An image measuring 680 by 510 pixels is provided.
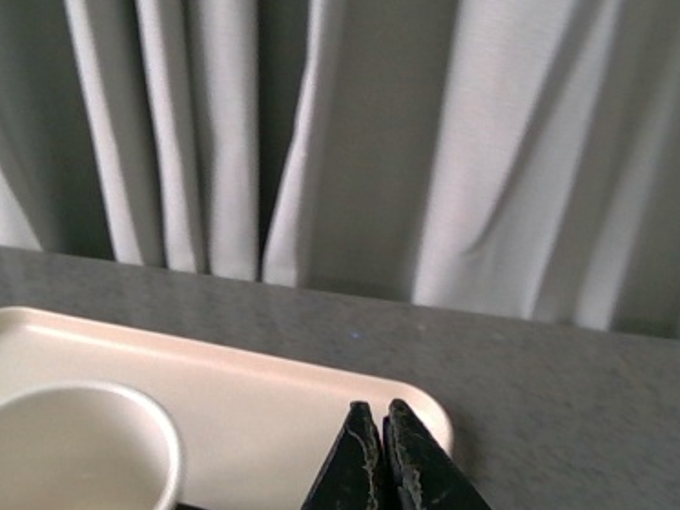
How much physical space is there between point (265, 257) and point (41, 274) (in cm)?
16.7

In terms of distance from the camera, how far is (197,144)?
463mm

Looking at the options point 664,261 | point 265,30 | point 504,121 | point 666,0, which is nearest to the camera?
point 666,0

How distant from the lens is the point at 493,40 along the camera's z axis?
1.175 ft

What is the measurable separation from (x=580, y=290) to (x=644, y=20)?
179 mm

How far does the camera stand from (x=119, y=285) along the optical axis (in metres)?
0.51

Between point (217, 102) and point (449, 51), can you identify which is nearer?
point (449, 51)

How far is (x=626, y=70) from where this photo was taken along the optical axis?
0.36m

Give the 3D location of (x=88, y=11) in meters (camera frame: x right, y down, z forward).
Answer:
(-0.142, -0.138, 0.406)

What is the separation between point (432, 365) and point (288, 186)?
0.14 metres

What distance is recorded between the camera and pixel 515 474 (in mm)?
378

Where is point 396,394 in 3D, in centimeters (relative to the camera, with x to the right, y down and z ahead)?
(3.2, 7.9, 41.2)

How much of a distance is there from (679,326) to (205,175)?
1.075 feet

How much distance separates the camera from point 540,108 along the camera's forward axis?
368 millimetres

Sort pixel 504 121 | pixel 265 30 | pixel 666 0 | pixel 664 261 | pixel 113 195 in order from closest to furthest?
pixel 666 0, pixel 504 121, pixel 265 30, pixel 664 261, pixel 113 195

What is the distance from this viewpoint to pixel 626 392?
0.43 m

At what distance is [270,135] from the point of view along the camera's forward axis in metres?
0.45

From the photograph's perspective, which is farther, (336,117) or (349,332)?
(349,332)

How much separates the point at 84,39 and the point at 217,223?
14.3cm

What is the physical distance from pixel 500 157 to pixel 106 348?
264 mm

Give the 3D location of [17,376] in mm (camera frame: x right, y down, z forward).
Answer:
(-195, 73, 431)

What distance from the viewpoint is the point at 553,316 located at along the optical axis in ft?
1.56

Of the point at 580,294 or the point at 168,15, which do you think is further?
the point at 580,294
